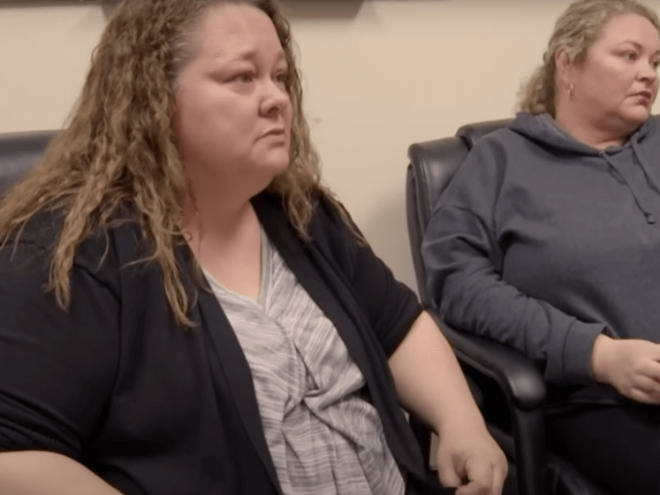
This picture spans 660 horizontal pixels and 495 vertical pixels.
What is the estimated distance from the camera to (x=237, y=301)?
1299 mm

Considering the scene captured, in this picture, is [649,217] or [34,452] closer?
[34,452]

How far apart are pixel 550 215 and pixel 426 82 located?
52cm

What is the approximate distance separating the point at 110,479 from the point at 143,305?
208mm

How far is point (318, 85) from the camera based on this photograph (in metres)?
2.12

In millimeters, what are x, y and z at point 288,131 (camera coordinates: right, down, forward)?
(-56, -159, 1353)

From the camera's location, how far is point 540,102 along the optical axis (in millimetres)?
2094

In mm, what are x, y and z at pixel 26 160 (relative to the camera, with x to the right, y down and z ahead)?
(-447, -129, 1494)

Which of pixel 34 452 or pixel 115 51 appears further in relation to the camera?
pixel 115 51

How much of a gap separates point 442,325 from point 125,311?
79 cm

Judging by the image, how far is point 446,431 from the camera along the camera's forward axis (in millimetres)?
1388

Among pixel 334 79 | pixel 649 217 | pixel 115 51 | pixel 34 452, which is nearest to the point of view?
pixel 34 452

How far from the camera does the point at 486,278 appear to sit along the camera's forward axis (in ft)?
5.86

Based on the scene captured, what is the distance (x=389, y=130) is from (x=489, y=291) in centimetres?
57

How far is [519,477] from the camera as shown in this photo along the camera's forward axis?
1498 millimetres

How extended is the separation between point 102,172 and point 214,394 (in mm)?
312

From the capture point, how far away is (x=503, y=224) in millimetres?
1850

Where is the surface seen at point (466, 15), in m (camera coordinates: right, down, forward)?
(0.30, -0.52, 2.19)

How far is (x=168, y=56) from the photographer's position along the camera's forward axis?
128 cm

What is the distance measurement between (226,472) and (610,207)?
3.17 feet

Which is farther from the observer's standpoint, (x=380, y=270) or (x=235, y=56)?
(x=380, y=270)

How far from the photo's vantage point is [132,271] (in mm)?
1200

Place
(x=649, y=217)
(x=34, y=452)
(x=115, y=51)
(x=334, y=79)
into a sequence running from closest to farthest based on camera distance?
(x=34, y=452) < (x=115, y=51) < (x=649, y=217) < (x=334, y=79)
